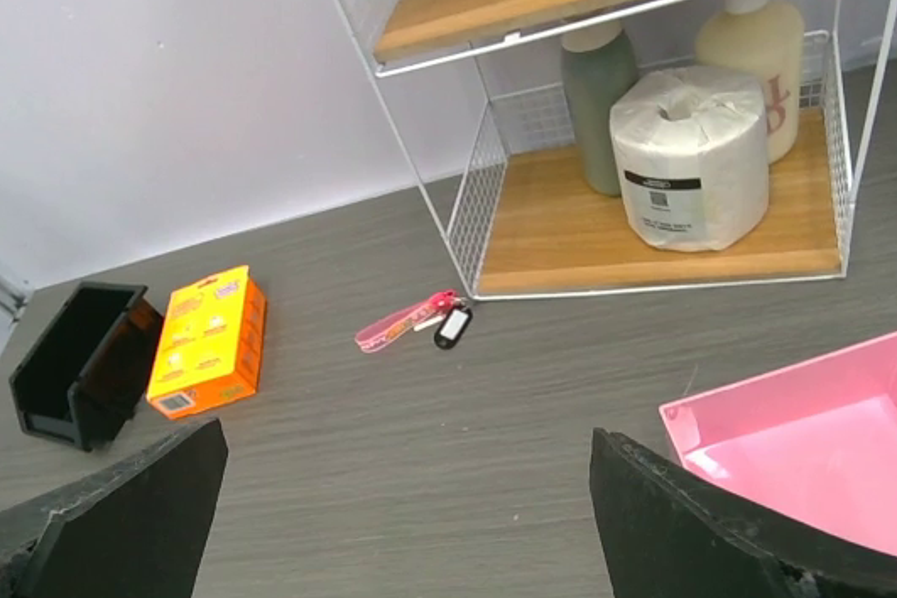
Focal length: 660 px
depth from camera for the smooth pink tray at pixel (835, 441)
Approximately 0.426 m
Does reaching the smooth pink tray mean moving the hand left or right?
Right
